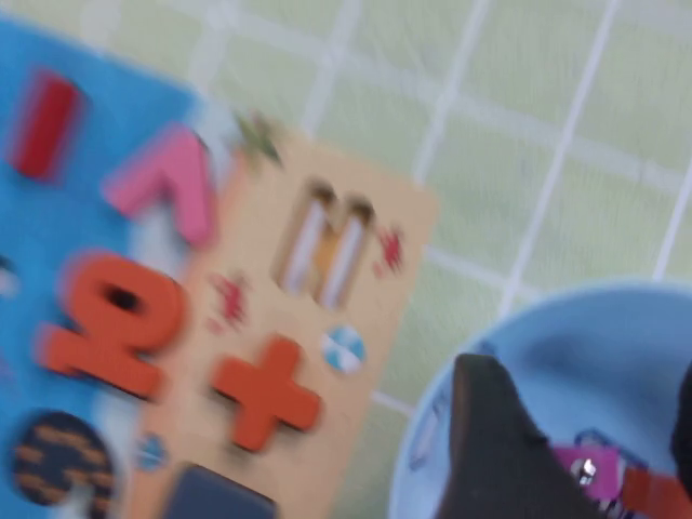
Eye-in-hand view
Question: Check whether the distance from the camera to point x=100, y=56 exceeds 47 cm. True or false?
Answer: false

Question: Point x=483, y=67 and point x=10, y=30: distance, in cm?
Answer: Approximately 17.4 cm.

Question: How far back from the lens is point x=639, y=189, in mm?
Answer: 217 mm or so.

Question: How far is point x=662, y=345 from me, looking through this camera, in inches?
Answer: Close to 7.2 in.

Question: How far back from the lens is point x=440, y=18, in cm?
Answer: Around 23.2 cm.

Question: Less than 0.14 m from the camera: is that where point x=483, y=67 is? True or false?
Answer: false

